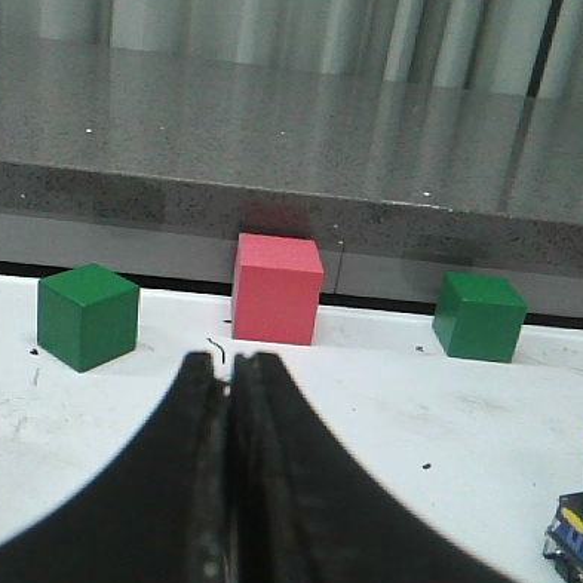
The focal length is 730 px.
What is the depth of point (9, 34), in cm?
110.5
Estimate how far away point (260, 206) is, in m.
0.562
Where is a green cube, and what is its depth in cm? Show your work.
Location: (88, 307)
Edge pixels: (88, 264), (88, 368)
Span in pixels = 368 - 264 = 104 px
Actual span: about 7.0 cm
Distance from the camera = focal length * actual span / span in pixels = 730 * 7.0 / 104 = 49.1 cm
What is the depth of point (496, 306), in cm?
52.2
